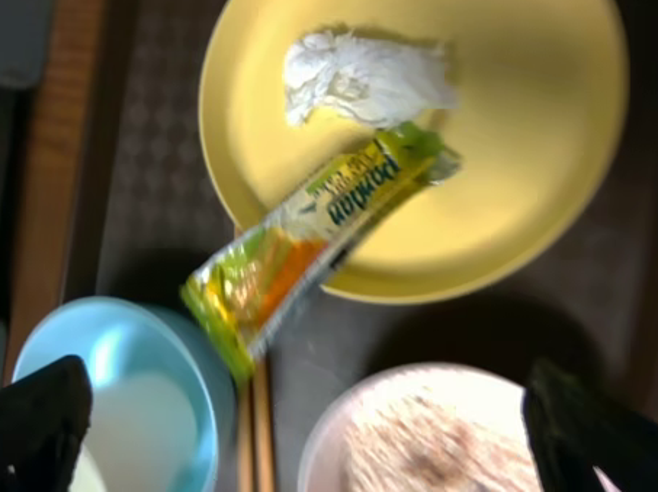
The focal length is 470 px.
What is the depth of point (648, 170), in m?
0.20
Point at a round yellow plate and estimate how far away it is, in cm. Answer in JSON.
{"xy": [526, 25], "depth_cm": 20.5}
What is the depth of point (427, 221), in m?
0.22
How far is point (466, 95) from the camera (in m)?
0.21
